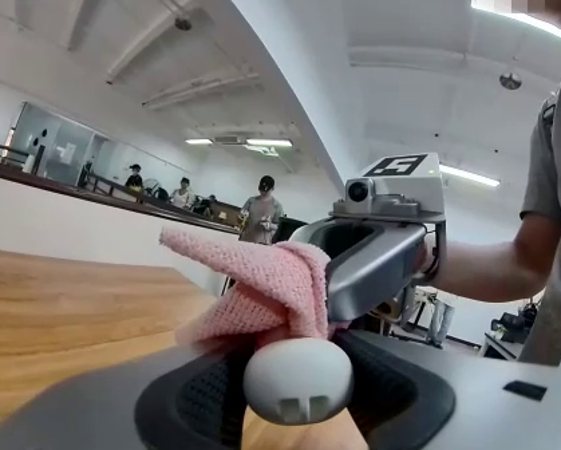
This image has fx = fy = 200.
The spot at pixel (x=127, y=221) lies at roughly 28 in from the camera.
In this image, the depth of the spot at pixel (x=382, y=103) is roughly 107 in.
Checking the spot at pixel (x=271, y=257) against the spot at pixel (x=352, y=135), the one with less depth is the spot at pixel (x=271, y=257).
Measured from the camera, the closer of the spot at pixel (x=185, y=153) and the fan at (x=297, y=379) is the fan at (x=297, y=379).
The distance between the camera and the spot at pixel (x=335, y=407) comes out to 3 in.
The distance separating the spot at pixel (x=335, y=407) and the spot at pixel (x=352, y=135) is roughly 134 in.
